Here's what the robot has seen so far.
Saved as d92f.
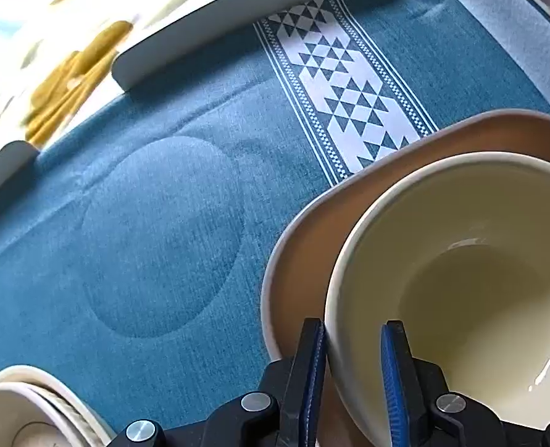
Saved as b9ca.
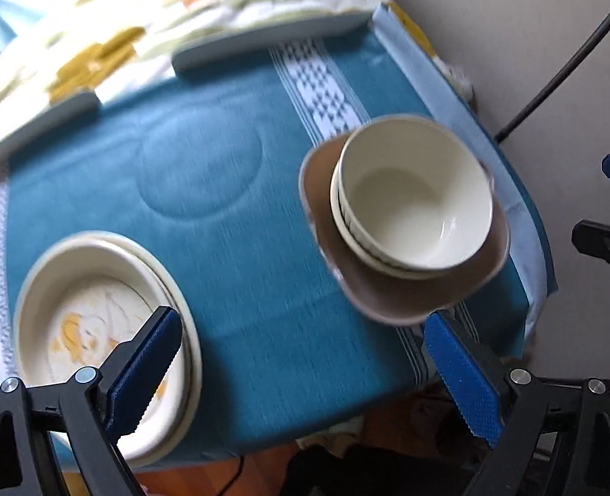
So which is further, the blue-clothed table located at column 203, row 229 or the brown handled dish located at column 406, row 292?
the blue-clothed table
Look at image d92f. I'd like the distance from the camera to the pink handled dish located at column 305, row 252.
roughly 130 millimeters
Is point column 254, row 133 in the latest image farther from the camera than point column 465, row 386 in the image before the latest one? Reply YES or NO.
YES
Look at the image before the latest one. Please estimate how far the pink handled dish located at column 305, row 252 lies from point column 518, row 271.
roughly 86 millimeters
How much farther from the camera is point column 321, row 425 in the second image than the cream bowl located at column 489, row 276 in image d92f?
102 millimeters
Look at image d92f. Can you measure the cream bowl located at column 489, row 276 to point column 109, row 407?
roughly 227 millimeters
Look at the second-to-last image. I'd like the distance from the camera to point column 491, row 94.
roughly 188 millimeters
